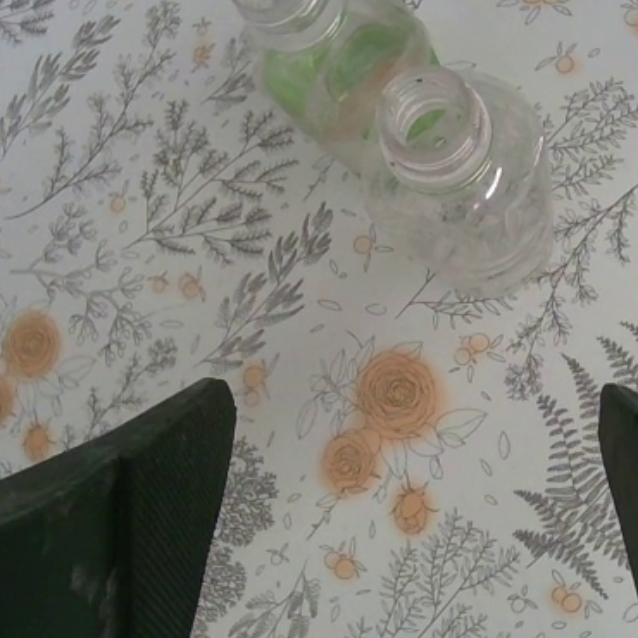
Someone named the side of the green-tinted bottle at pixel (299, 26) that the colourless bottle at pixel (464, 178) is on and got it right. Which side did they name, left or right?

Right.

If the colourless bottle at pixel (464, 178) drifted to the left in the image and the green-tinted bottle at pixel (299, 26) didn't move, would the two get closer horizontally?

Yes.

